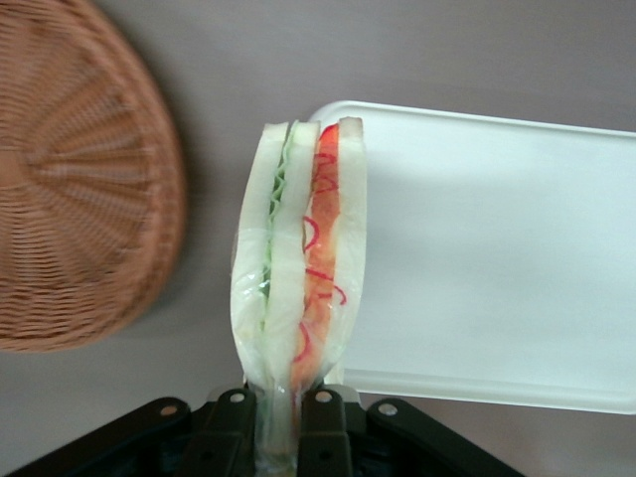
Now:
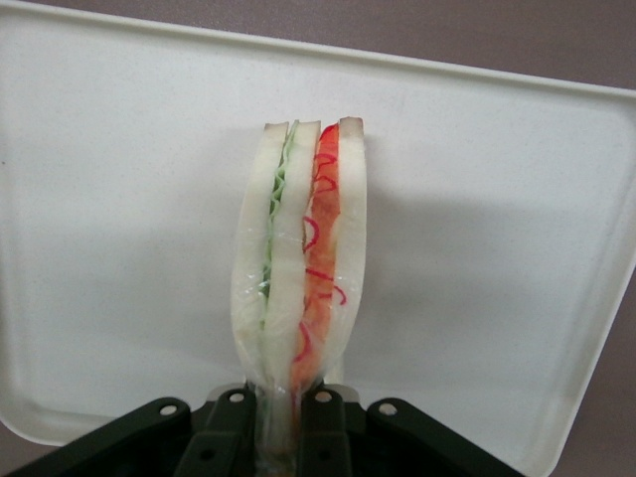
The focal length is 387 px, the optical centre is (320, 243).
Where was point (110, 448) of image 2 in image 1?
on the gripper
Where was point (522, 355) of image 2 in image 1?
out of view
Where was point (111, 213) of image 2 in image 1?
[383, 229]
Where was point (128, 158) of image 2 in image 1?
[401, 193]
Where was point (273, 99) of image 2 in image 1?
[505, 153]
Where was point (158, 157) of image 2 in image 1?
[422, 192]
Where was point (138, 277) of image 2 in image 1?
[393, 272]
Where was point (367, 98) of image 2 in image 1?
[568, 151]
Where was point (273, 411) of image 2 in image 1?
moved
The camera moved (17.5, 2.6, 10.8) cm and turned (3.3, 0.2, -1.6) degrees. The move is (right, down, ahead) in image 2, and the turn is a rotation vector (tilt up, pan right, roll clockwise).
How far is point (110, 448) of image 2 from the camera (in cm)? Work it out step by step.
In image 1: it moves with the camera, so can't triangulate
Estimated depth: about 9.3 cm
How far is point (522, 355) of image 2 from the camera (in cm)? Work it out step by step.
In image 1: out of view, so can't triangulate
Estimated depth: about 24.9 cm
